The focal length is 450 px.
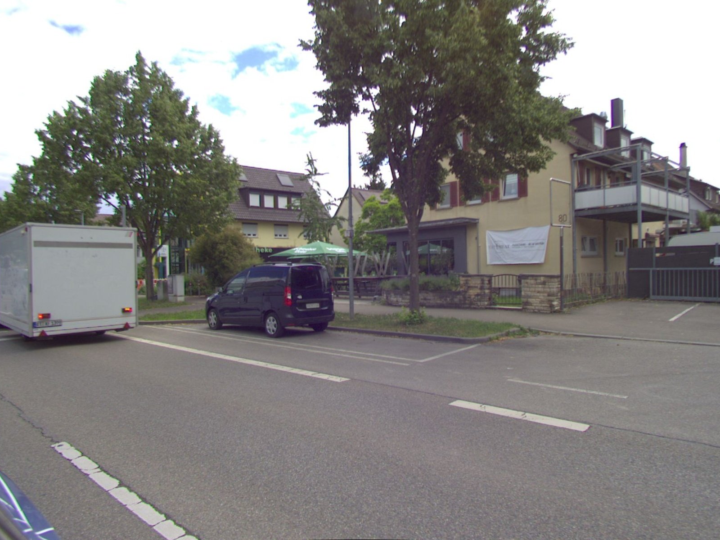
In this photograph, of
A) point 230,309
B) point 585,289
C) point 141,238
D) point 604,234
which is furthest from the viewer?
point 604,234

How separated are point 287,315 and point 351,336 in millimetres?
1618

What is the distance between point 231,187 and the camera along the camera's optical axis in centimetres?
2214

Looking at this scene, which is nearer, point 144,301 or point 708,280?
point 144,301

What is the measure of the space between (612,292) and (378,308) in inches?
339

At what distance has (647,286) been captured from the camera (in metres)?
16.4

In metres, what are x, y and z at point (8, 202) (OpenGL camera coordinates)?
(-27.26, 5.06, -35.03)

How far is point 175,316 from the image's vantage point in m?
16.4

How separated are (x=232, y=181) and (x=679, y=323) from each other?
20.2 m

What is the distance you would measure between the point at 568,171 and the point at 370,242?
53.7 feet

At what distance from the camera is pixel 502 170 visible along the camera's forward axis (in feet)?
38.9

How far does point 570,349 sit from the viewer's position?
8598mm

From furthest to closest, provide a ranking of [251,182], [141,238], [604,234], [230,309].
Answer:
[251,182] > [604,234] > [230,309] > [141,238]

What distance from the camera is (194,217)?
22170mm

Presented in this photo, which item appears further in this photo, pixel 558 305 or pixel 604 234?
pixel 604 234

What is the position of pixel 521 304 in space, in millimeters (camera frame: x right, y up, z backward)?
(6221, -1308, -17271)

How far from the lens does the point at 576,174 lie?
786 inches

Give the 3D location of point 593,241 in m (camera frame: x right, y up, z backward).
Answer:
(11.47, 1.35, -21.91)

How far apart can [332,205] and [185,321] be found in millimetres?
25743

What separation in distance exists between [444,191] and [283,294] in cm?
655

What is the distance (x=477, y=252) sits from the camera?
2334 cm

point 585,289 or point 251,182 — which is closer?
point 585,289

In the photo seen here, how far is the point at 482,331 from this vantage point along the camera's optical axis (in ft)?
34.0
